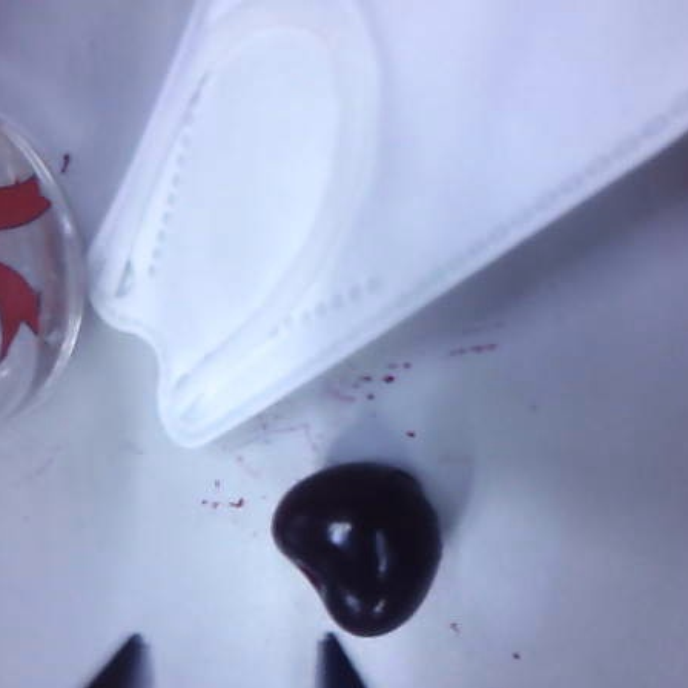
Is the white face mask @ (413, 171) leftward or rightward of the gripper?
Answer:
Measured against the claw, the white face mask @ (413, 171) lies right.
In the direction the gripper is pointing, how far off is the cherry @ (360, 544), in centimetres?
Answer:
Depth-wise, along the approach, the cherry @ (360, 544) lies in front of the fingers by 2.3cm.
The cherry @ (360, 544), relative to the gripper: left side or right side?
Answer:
The cherry @ (360, 544) lies to the gripper's right.
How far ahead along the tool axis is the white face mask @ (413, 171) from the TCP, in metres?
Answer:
The approach-axis offset between the TCP and the white face mask @ (413, 171) is 0.038m.
